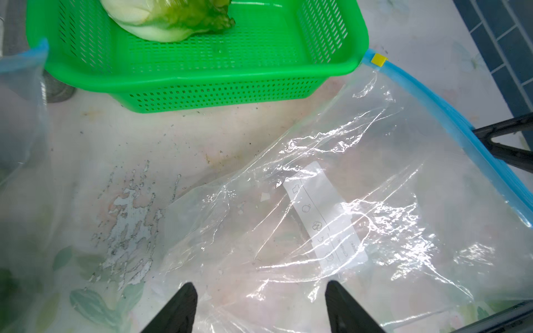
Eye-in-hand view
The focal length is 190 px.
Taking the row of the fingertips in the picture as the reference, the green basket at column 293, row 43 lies above it.
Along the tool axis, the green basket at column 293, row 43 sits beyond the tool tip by 34 cm.
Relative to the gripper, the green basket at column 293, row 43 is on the right.
